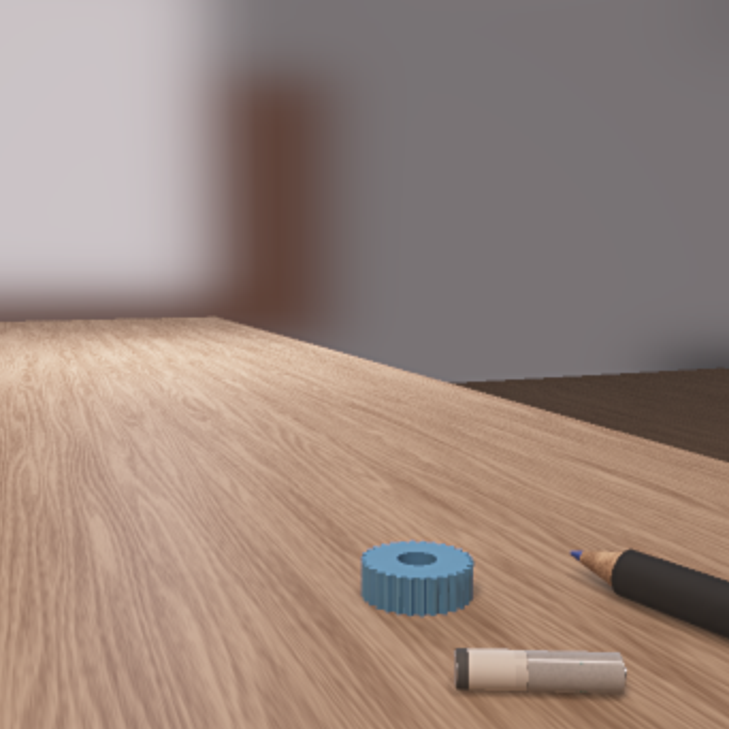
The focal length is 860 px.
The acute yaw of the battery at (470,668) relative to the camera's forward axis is 88 deg.
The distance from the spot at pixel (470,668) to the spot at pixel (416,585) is 5.4 cm.
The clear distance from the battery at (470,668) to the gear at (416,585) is 4.1 cm.
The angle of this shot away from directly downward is 83 deg.
